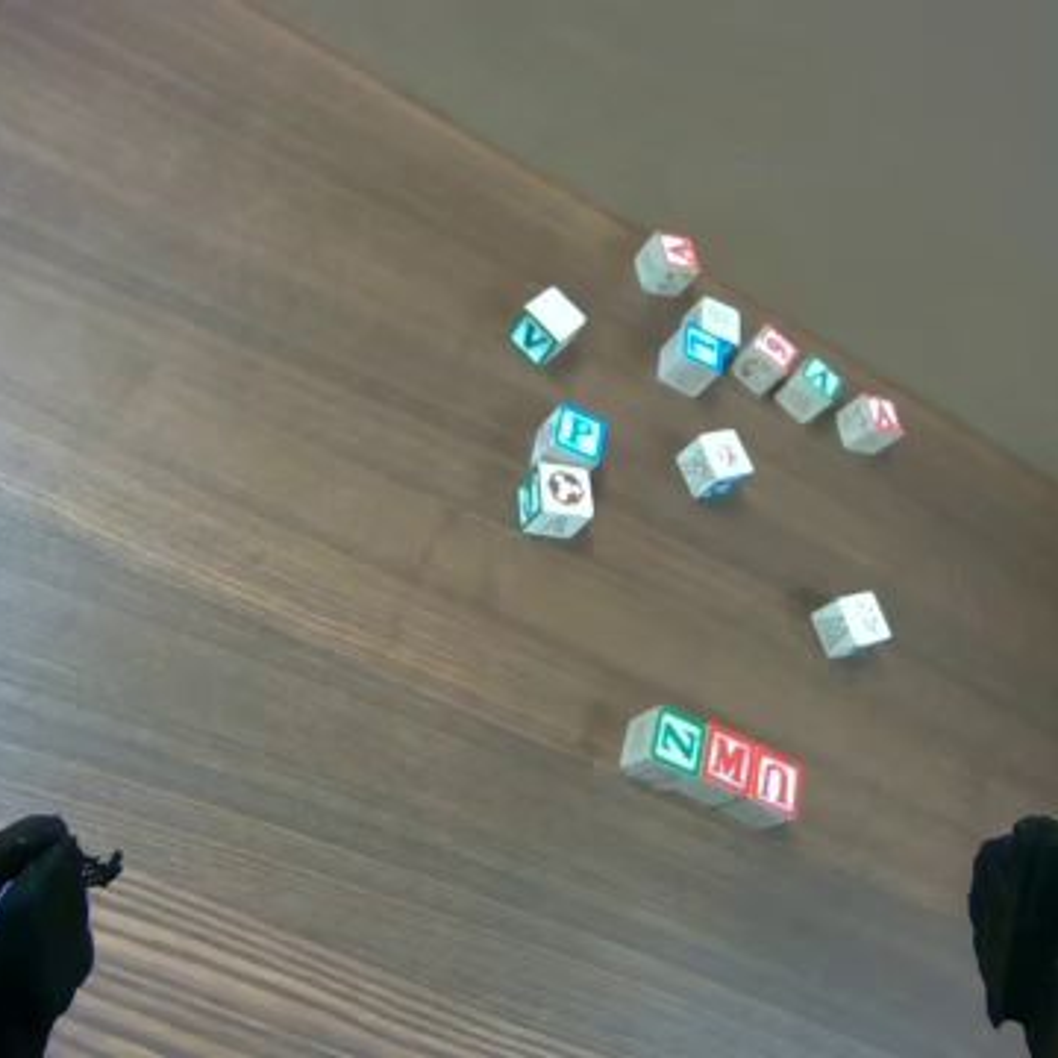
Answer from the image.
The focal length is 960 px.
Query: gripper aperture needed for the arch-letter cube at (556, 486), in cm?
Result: ~4.0 cm
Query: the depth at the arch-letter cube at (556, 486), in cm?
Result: ~50.9 cm
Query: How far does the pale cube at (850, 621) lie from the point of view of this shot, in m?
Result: ~0.566 m
